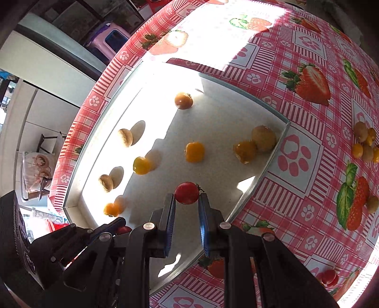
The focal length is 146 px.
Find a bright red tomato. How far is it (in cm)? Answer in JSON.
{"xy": [187, 192], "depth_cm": 11.6}
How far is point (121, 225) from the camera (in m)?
0.158
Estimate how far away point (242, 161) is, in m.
0.132
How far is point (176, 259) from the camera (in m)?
0.147
